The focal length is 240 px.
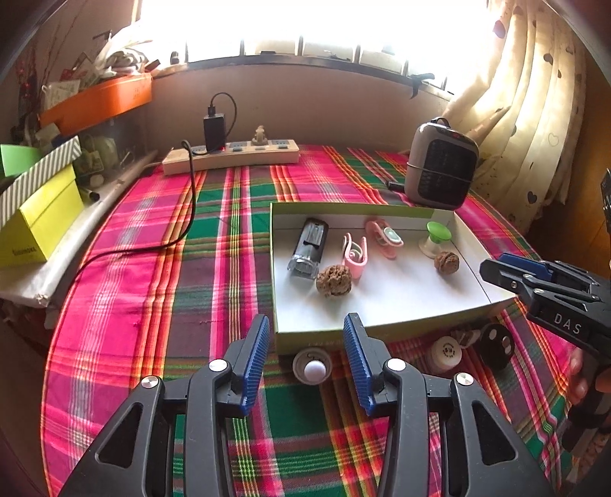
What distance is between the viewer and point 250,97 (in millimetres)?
448

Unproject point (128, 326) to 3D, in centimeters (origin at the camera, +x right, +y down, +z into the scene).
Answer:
(-15.1, 5.7, 15.4)

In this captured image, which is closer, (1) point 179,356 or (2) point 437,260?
(1) point 179,356

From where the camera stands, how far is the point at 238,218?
267mm

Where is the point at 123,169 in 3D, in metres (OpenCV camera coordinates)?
(-0.395, -0.195, 0.371)

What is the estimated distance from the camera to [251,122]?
489mm

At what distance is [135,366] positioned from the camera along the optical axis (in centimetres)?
13.2

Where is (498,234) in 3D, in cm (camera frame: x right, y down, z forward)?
(35.0, -4.5, 32.0)

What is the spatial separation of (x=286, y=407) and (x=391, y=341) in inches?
3.65

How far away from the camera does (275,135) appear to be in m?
0.522

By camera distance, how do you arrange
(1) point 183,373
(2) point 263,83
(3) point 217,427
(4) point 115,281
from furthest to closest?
(2) point 263,83 → (4) point 115,281 → (1) point 183,373 → (3) point 217,427

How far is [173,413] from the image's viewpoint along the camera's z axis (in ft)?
0.199

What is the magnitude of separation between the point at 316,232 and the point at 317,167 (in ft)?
0.738

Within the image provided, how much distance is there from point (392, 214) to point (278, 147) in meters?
0.248

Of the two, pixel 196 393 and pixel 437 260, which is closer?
pixel 196 393

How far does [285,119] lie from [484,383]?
60.9 cm

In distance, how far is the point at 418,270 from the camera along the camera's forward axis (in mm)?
231

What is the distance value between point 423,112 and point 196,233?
0.633 meters

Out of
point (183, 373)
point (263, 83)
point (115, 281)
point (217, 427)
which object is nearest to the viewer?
point (217, 427)

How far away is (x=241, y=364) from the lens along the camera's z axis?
3.08 inches

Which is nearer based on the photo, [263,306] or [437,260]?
[263,306]

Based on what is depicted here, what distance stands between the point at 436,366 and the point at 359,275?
0.350 ft

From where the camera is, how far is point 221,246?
9.17 inches
